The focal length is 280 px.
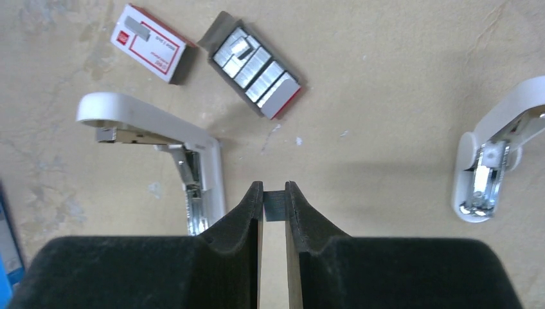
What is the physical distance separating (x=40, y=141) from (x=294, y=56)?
0.950 feet

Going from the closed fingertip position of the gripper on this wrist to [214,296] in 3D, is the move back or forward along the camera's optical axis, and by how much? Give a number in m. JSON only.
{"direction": "back", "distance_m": 0.105}

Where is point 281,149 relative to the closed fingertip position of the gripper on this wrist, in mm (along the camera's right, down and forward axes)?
(5, -24, 86)

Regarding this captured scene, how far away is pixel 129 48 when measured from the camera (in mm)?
239

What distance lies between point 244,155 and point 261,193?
0.390 ft

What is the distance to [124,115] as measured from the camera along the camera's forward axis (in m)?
0.142

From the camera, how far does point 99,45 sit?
0.264 metres

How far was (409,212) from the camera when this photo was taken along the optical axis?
21.8cm

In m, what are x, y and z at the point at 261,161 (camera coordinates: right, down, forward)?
(-0.014, 0.002, 0.242)

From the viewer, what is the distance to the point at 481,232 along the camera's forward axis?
20.8cm

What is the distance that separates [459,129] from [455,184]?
4.0cm

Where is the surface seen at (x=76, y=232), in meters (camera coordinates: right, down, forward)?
(-0.224, 0.081, 0.307)

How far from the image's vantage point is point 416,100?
0.673 ft

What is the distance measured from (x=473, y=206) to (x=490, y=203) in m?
0.010

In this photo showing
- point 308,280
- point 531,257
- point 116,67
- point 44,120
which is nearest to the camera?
point 308,280

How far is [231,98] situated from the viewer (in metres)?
0.240

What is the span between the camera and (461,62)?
0.195 m

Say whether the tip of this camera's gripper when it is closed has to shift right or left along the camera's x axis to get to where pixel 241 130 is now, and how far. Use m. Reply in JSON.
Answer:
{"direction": "left", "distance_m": 0.029}

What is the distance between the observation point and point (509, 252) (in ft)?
0.672

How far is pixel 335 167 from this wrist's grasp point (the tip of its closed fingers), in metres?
0.092

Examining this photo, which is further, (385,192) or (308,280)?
(385,192)

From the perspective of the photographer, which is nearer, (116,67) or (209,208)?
(209,208)

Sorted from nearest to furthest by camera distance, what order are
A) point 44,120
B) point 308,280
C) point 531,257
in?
point 308,280, point 531,257, point 44,120

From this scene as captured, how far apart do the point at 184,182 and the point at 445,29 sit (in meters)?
0.224

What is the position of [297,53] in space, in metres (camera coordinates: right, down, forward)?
(0.015, -0.084, 0.221)

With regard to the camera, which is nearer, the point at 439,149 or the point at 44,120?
the point at 439,149

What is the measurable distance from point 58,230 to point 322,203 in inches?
11.87
